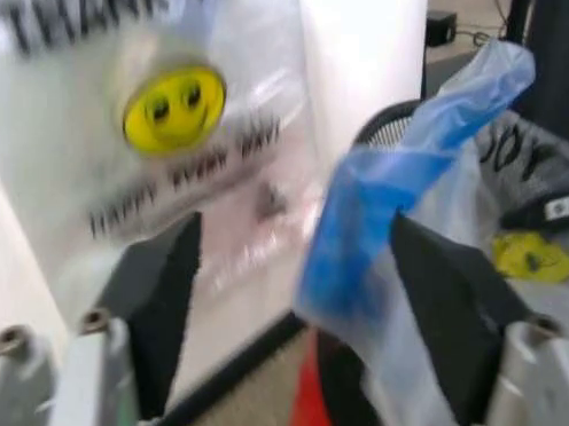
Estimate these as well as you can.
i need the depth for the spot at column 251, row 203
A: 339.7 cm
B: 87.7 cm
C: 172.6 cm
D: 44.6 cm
D

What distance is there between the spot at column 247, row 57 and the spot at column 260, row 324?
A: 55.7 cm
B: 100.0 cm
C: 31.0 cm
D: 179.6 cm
C

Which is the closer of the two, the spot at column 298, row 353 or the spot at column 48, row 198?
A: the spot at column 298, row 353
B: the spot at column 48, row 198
B

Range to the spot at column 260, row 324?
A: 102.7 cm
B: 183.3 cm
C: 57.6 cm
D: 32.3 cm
C

